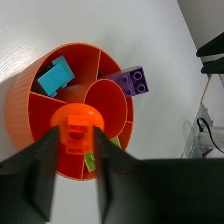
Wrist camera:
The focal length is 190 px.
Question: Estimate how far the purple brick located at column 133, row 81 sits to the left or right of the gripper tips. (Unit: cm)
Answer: Right by 6.7 cm.

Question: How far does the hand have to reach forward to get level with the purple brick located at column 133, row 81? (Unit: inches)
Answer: 3.6 in.

